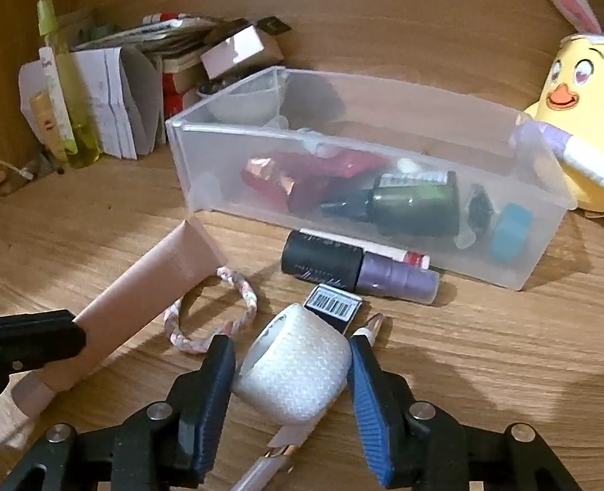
- Camera distance of the white tape roll near (x=293, y=370), in inches? Leave out the unit.
= 3.7
- Camera distance of the pen near (x=249, y=482), in inches? Leave out the unit.
= 4.3
- Camera distance of the red packet near (x=293, y=175), in inches? Leave out the unit.
= 8.2
- Camera distance of the dark bottle near (x=411, y=202), in inches? Leave out the unit.
= 7.4
- Camera distance of the point at (x=6, y=114), in inches? Leave out the unit.
= 12.7
- Camera distance of the point at (x=286, y=151), in inches? Leave out the unit.
= 7.8
- The barcode box near (x=332, y=306) — depth, in inches? Leave out the unit.
= 7.2
